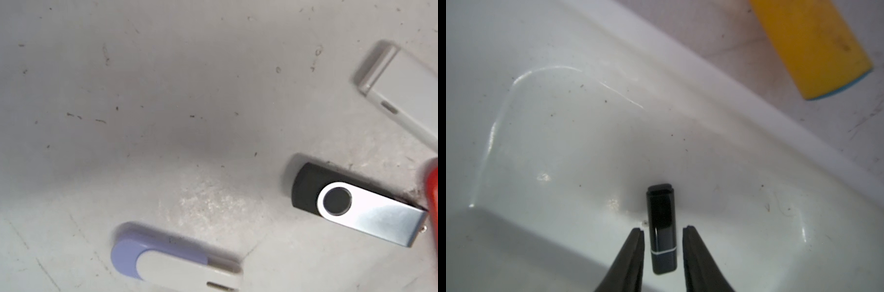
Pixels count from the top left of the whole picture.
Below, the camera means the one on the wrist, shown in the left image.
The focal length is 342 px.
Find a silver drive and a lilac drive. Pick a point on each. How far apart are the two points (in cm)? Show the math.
Silver drive: at (358, 211), depth ≈ 14.0 cm
Lilac drive: at (176, 269), depth ≈ 15.4 cm
Difference across the image ≈ 8.1 cm
Depth difference = 15.4 − 14.0 = 1.4 cm
Distance = √(difference across the image² + depth difference²) = √(8.1² + 1.4²) = 8.2 cm
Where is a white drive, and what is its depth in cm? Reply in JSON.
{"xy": [422, 103], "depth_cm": 13.2}
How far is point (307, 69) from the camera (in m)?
0.14
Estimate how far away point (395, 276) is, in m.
0.16
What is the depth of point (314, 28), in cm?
13.3
